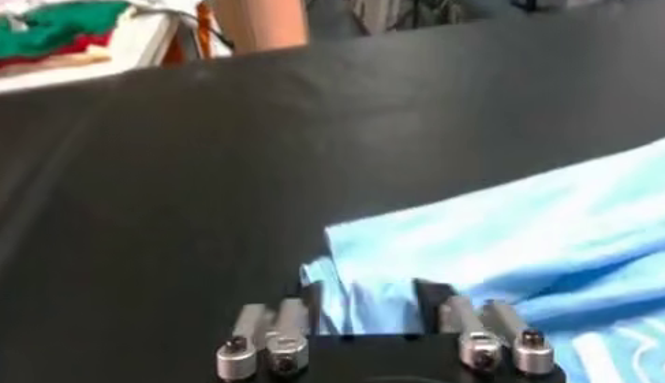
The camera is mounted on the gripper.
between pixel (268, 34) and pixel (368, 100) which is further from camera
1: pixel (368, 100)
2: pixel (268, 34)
2: pixel (268, 34)

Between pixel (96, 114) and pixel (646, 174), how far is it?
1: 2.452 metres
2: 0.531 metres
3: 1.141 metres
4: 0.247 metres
2: 0.531 metres

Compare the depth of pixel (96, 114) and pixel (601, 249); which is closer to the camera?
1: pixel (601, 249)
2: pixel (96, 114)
1: pixel (601, 249)

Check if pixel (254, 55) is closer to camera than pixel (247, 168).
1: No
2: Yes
1: No

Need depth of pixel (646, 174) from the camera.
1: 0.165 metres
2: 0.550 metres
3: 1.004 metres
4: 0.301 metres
4: 0.301 metres

